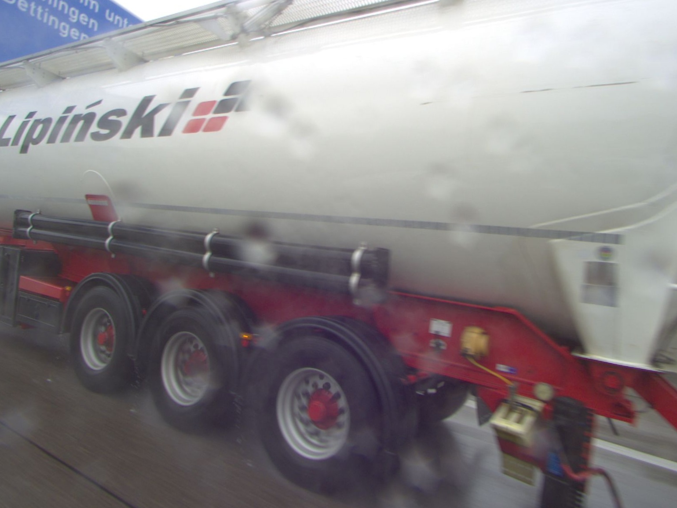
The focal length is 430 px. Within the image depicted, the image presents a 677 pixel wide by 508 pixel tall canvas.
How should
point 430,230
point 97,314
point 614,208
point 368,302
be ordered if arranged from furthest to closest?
point 97,314
point 368,302
point 430,230
point 614,208

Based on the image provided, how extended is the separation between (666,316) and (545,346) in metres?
0.61

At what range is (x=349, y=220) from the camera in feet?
9.90

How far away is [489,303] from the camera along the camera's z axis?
8.69 ft

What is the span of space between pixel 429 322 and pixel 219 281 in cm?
202

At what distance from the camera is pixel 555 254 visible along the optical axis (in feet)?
7.72

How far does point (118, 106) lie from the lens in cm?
437

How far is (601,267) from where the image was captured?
2.27 m

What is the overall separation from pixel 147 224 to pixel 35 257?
110 inches

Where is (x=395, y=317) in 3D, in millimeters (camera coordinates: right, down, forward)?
(409, 442, 3101)

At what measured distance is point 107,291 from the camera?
17.1ft

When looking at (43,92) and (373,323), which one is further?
(43,92)

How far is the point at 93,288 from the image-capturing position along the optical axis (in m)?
5.09

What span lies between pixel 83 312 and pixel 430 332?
3.89 metres

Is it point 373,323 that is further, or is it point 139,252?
point 139,252

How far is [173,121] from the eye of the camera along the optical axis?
395 cm

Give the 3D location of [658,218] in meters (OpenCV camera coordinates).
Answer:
(1.57, -0.17, 2.12)

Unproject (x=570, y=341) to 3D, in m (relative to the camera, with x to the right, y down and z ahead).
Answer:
(1.34, 0.49, 2.48)

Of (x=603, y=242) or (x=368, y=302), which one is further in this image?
(x=368, y=302)

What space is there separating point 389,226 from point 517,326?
996 mm

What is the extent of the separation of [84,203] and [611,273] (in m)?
5.00

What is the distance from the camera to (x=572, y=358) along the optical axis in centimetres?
242

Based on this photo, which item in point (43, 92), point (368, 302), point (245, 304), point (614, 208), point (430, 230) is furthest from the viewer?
point (43, 92)
